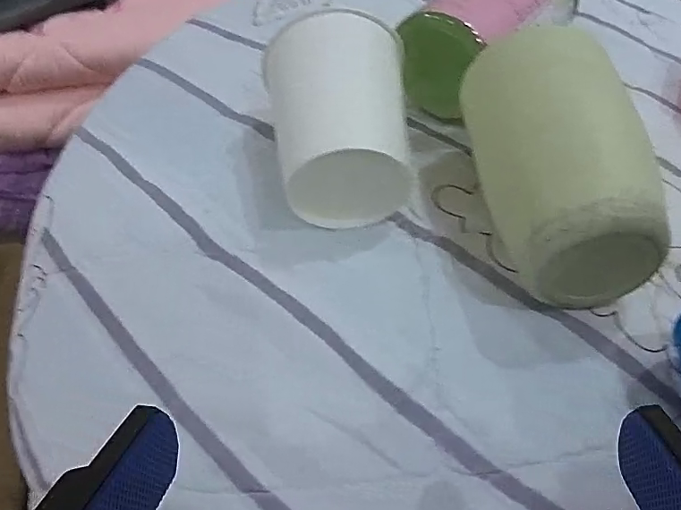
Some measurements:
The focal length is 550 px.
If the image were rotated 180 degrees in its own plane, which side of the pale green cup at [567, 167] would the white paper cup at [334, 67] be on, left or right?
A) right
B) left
A
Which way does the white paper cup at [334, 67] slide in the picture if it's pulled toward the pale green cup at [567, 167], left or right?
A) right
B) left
A
